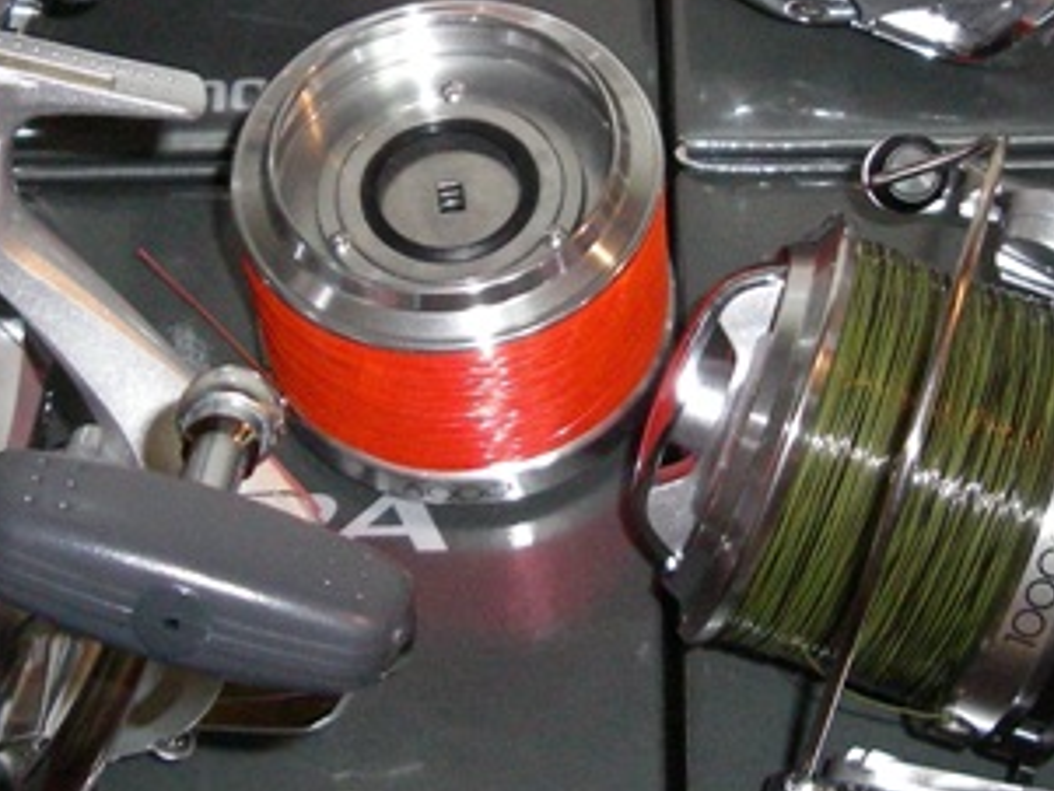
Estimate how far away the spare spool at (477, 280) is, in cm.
53.3
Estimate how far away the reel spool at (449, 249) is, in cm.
53.3
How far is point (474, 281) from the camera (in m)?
0.505
